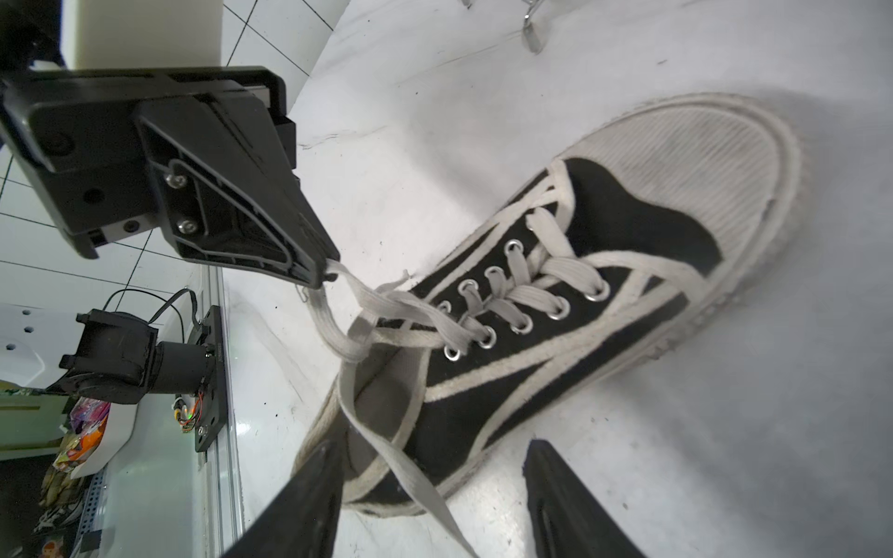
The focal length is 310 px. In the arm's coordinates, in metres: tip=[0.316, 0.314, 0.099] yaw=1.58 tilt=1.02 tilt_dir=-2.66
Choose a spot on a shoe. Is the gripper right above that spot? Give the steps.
Shoe: at (621, 247)
Where the gripper would land: (493, 449)
Gap right in the image ≈ 0.057 m
Gap up in the image ≈ 0.065 m
Image right, in the arm's axes = (cos(yaw), sin(yaw)) = (cos(1.58), sin(1.58)) = (-0.009, 1.000)
Image up, in the arm's axes = (-sin(yaw), cos(yaw)) = (-1.000, -0.009)
Move = gap right × image right + gap up × image up = 0.057 × (-0.009, 1.000) + 0.065 × (-1.000, -0.009) = (-0.066, 0.056) m
Goal = tip + move = (0.316, 0.314) + (-0.066, 0.056) = (0.250, 0.370) m
Distance to move = √((-0.066)² + 0.056²) = 0.087 m
Lined up (within 0.02 m)? 0.087 ≥ 0.02, so no
